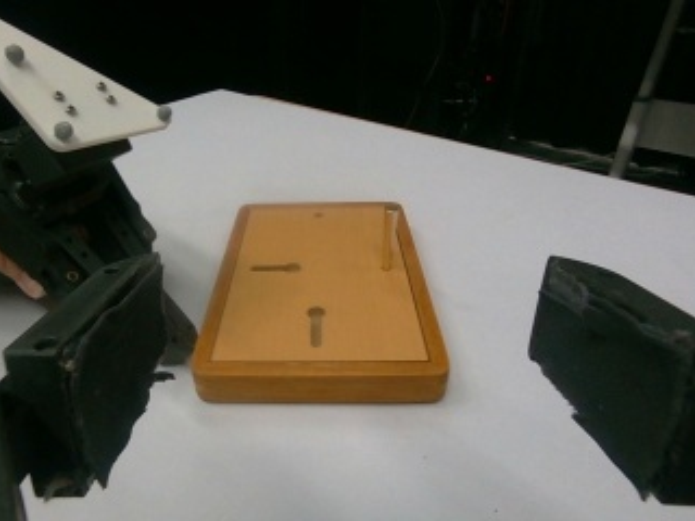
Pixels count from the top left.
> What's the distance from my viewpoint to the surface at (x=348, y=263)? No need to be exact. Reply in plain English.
The surface at (x=348, y=263) lies at roughly 29 cm from the camera.
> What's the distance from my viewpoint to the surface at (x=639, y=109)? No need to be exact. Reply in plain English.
The surface at (x=639, y=109) lies at roughly 154 cm from the camera.
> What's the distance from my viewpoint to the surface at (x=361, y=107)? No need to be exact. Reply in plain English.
The surface at (x=361, y=107) lies at roughly 164 cm from the camera.
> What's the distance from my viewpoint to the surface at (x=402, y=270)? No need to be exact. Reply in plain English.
The surface at (x=402, y=270) lies at roughly 29 cm from the camera.
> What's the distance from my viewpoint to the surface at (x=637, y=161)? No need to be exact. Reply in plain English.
The surface at (x=637, y=161) lies at roughly 176 cm from the camera.
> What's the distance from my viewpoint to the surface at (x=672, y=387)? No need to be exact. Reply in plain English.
The surface at (x=672, y=387) lies at roughly 7 cm from the camera.
